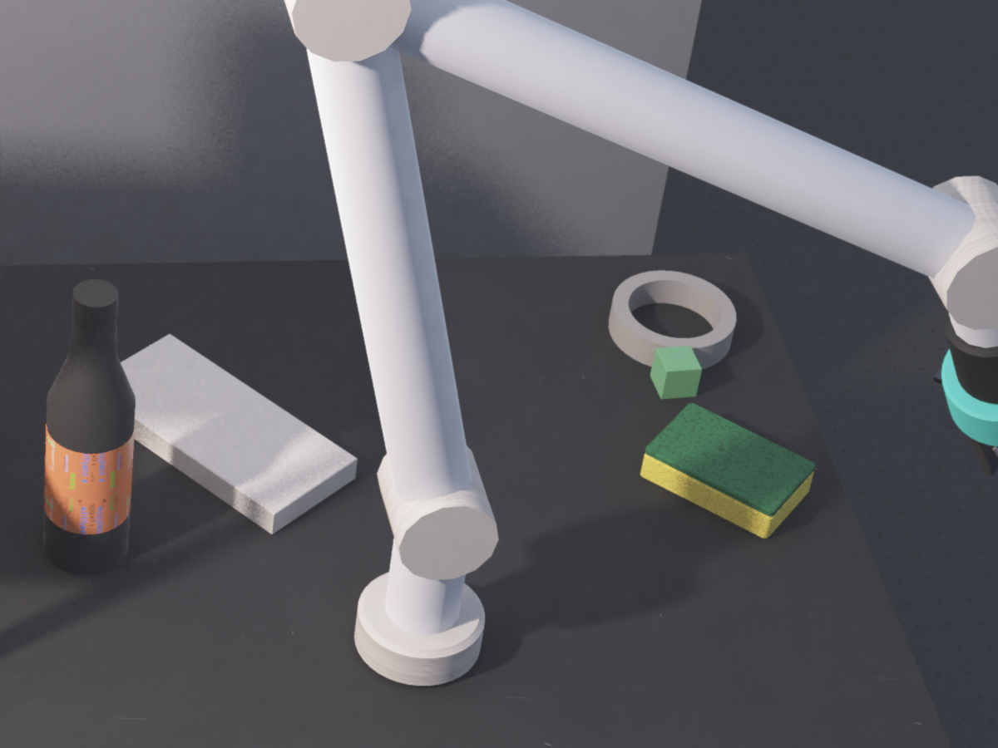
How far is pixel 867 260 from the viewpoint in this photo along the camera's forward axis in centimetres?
339.2

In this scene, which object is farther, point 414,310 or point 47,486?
point 47,486

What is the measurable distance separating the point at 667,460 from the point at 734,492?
0.058 meters

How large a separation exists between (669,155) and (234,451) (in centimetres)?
52.8

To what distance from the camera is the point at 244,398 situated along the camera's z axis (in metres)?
2.078

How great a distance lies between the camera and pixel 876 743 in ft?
6.268

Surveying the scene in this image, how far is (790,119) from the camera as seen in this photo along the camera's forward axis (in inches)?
142.36

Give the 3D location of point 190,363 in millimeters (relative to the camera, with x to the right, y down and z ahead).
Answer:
(-236, -8, 2102)

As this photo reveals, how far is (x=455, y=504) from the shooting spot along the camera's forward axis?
5.910 ft

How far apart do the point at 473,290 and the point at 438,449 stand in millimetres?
488

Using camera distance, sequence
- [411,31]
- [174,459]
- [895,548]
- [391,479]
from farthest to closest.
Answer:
[895,548]
[174,459]
[391,479]
[411,31]

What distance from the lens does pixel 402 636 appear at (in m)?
1.885

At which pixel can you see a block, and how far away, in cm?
[675,372], 215.7 cm

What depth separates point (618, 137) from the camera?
1626 mm

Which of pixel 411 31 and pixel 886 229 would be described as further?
pixel 886 229

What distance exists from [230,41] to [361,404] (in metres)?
0.453

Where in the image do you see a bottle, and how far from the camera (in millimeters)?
(89, 442), 1862 millimeters

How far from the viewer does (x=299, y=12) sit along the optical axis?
1.523 metres

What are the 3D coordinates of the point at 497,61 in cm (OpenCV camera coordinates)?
(-0.1, -17.9, 157.7)
